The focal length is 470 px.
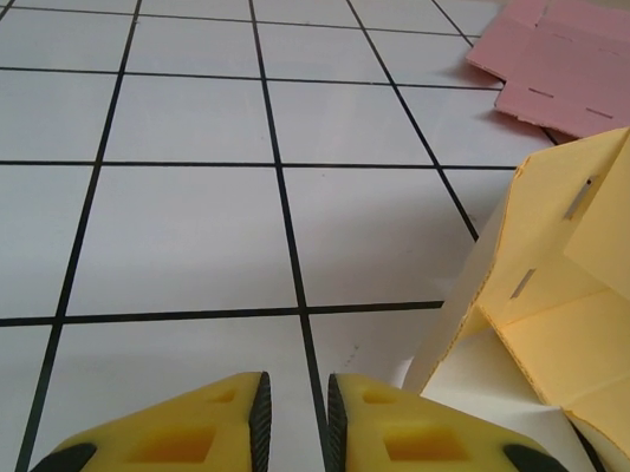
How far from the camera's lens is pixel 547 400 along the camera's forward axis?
19.1 centimetres

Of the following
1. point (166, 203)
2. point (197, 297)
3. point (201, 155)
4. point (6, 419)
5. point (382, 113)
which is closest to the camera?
point (6, 419)

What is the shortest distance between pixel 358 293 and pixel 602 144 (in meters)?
0.113

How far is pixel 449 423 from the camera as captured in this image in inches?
2.82

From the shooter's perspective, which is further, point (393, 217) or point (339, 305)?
point (393, 217)

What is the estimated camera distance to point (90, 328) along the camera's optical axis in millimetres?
182

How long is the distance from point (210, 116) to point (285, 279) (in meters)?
0.136

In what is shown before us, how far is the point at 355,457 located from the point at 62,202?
0.213 metres

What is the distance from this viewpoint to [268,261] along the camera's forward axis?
0.722 ft

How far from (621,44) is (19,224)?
1.835ft

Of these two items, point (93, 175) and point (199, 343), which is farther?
point (93, 175)

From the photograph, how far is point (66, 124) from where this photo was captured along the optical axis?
26.7 centimetres

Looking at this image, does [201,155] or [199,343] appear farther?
[201,155]

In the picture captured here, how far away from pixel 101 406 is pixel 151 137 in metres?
0.162

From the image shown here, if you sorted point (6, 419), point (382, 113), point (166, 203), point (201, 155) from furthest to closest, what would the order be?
point (382, 113)
point (201, 155)
point (166, 203)
point (6, 419)

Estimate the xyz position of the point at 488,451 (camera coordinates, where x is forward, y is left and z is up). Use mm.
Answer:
(64, -23, -29)

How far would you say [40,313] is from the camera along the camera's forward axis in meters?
0.183

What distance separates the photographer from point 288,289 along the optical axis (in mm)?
210

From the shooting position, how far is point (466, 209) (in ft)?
0.880

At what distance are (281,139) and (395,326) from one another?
0.458ft

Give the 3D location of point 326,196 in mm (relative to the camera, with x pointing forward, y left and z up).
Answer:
(258, -6, 22)

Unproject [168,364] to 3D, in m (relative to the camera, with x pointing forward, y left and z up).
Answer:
(0.177, 0.056, -0.049)

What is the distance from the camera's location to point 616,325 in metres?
0.217
